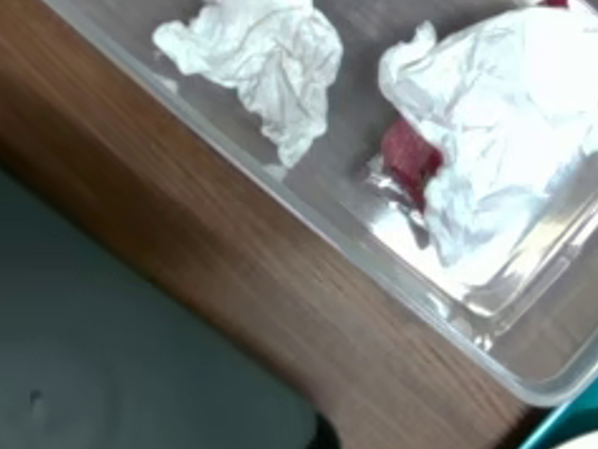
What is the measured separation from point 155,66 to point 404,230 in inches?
5.90

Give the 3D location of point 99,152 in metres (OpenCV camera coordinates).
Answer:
(-0.100, -0.037, 0.415)

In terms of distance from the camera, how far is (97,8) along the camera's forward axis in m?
0.406

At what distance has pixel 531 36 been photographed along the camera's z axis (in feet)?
1.184

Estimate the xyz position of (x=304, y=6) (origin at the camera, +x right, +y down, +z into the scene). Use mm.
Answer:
(2, -105, 388)

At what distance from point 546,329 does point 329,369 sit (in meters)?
0.114

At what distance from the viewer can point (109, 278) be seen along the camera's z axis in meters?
0.418

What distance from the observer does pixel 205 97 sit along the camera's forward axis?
0.402 m

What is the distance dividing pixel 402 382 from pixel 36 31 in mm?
258

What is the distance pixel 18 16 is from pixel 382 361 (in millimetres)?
254

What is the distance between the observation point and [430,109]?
357mm

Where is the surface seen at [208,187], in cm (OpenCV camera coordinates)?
(-4.6, -1.9, 41.8)

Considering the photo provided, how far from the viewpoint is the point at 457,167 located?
0.357 meters

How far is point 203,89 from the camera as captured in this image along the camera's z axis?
40.1cm

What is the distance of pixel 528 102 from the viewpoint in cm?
36.3

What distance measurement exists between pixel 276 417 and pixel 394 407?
0.061 m

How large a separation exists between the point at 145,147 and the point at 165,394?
12.6cm

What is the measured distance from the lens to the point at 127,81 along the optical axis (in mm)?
412
